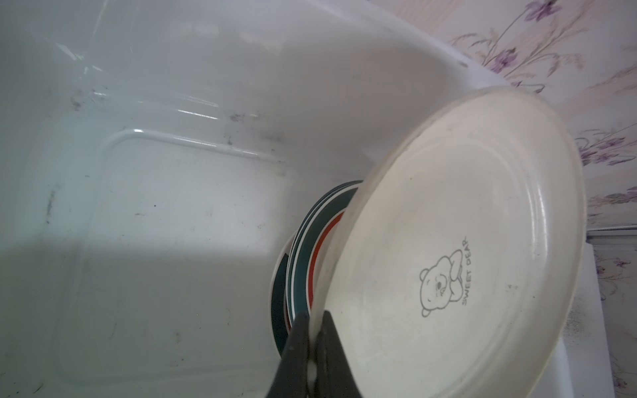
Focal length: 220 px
the surface at (567, 75) camera distance ... 21.9 centimetres
less depth (the surface at (107, 319) vs the surface at (543, 169)) ... the surface at (543, 169)
distance from the surface at (543, 169) to the surface at (574, 62) ... 16.1 centimetres
measured depth of the surface at (574, 62) ... 20.7 centimetres
the surface at (474, 305) depth from viewpoint ... 14.9 centimetres
the surface at (267, 321) camera depth ... 22.6 centimetres
the surface at (285, 89) camera range ... 20.0 centimetres
